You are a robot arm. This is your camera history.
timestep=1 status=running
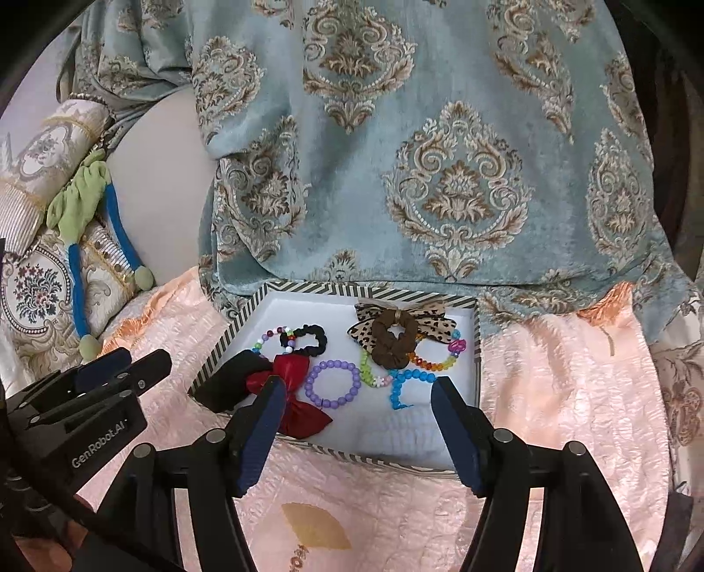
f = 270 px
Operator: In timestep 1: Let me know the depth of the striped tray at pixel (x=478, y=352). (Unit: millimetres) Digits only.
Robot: 277
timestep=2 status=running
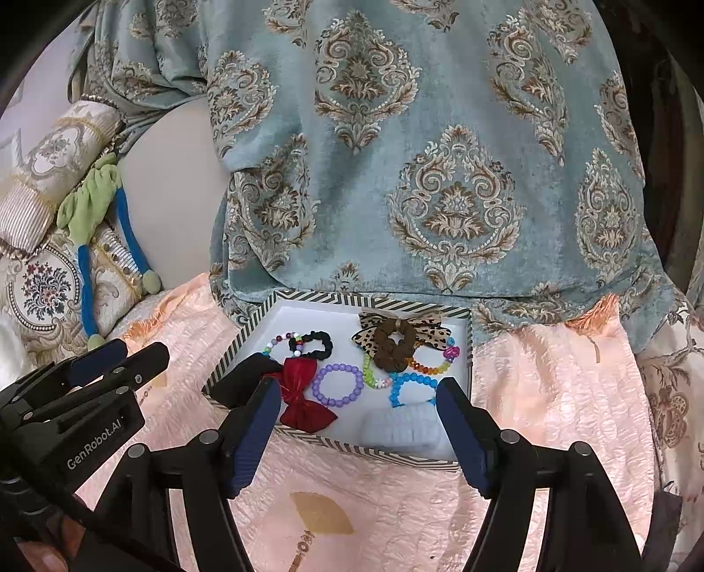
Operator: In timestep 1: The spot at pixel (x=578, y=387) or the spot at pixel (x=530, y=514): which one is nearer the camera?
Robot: spot at pixel (x=530, y=514)
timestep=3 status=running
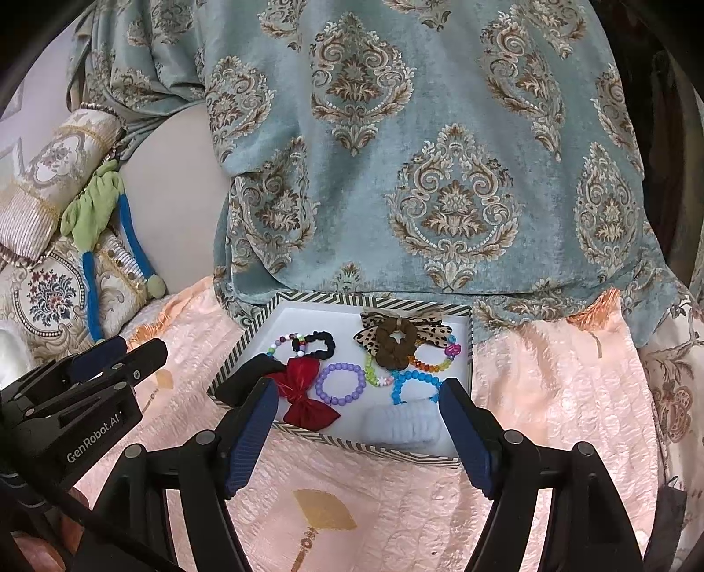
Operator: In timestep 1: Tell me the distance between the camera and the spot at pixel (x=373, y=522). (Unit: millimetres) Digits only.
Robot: 190
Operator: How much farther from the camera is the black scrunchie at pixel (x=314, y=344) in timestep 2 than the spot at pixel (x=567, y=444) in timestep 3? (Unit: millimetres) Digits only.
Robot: 189
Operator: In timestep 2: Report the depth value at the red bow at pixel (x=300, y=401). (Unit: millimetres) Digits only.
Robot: 311
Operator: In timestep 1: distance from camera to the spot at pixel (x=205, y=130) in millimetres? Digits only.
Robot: 342
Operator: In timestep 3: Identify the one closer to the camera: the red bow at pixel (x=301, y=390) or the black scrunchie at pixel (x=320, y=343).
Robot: red bow
